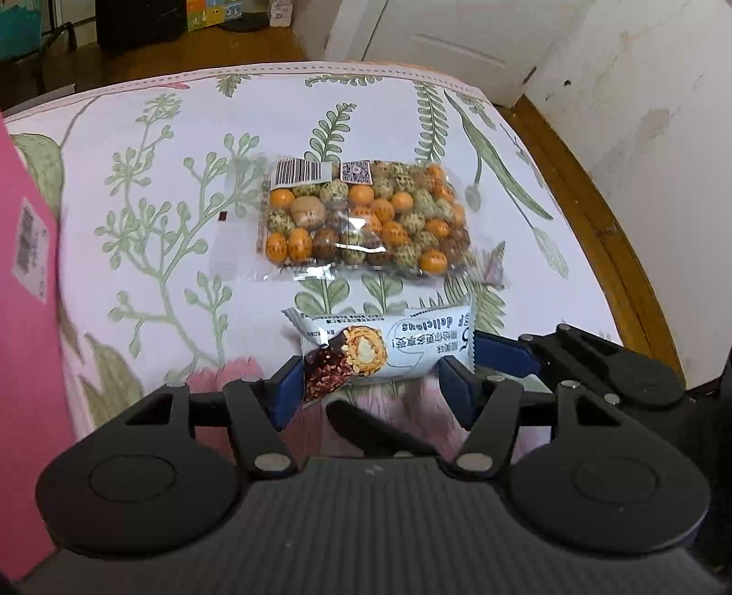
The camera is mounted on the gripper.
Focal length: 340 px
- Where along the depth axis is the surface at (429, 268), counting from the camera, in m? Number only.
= 0.208
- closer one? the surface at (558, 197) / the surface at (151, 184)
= surface at (151, 184)
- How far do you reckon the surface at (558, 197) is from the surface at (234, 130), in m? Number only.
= 1.360
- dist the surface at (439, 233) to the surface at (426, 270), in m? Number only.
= 0.029
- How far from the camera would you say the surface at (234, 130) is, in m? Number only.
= 0.236
